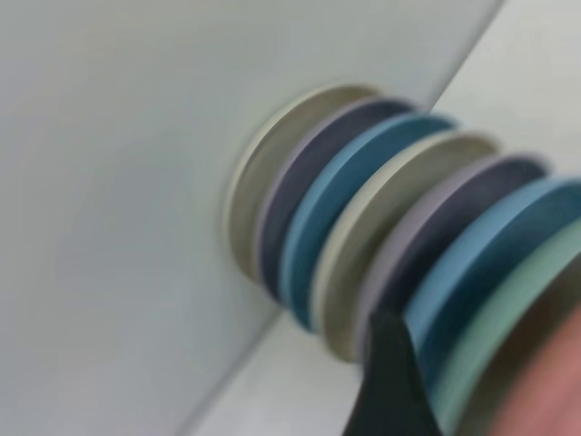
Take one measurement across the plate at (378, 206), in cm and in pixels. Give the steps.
Actual span: about 16.6 cm
Edge pixels: (317, 330), (454, 130)
Span in the image = sqrt((454 - 317)^2 + (330 - 130)^2) = 242 px
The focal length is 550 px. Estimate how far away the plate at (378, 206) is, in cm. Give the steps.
Distance from the camera = focal length * actual span / span in the image = 550 * 16.6 / 242 = 37.7 cm
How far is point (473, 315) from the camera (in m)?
0.32
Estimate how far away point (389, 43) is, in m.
0.49
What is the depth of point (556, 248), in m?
0.30
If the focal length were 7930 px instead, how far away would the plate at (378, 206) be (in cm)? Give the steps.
Distance from the camera = focal length * actual span / span in the image = 7930 * 16.6 / 242 = 544.0 cm
